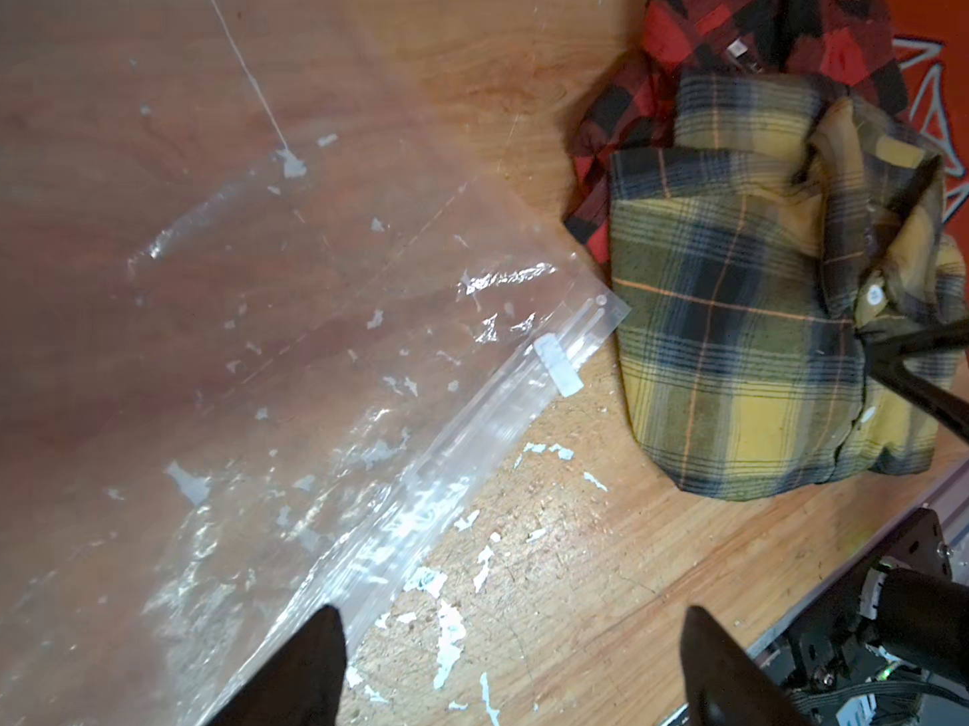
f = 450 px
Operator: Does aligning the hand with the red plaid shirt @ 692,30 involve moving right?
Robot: yes
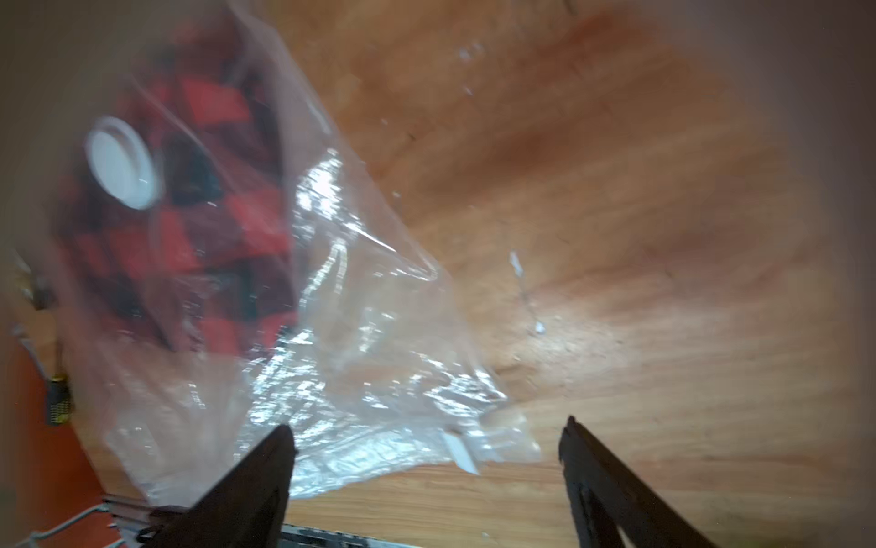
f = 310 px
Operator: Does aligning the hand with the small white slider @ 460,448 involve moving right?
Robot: yes
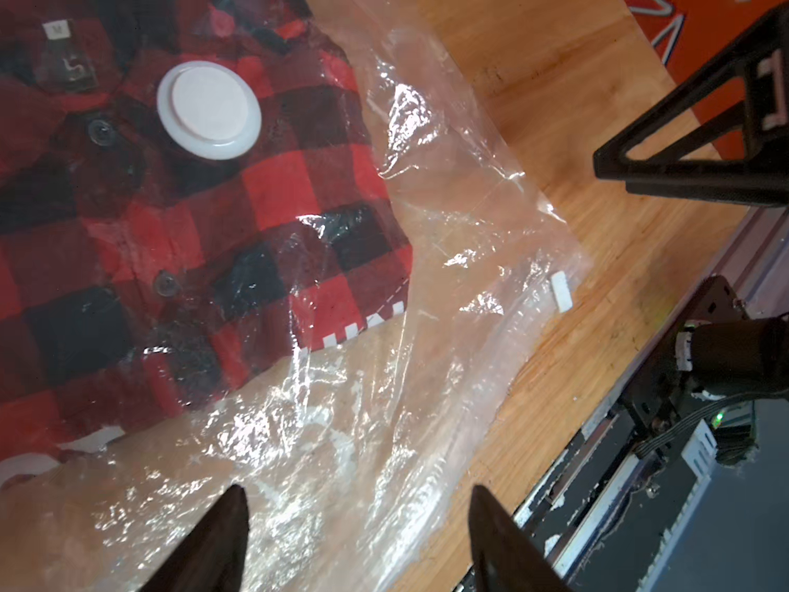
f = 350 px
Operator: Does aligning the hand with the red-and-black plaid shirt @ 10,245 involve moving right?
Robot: no
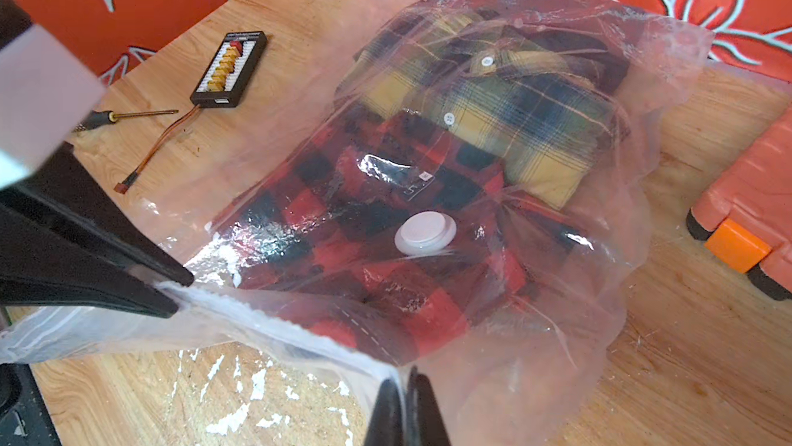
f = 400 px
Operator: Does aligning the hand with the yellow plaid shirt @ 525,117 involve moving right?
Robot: yes
